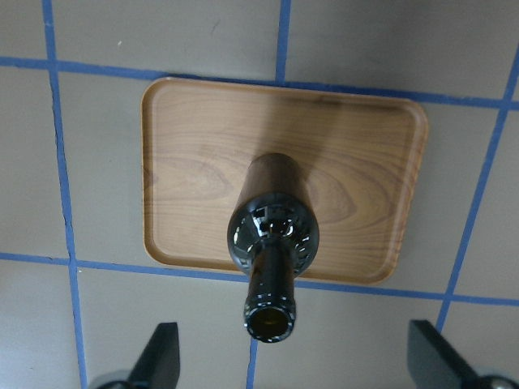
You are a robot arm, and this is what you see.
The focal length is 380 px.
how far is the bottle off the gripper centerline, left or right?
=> Left: 0.5 cm
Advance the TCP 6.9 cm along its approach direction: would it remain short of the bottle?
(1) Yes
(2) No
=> 1
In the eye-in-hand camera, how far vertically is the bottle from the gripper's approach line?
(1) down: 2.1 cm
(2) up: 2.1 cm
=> 2
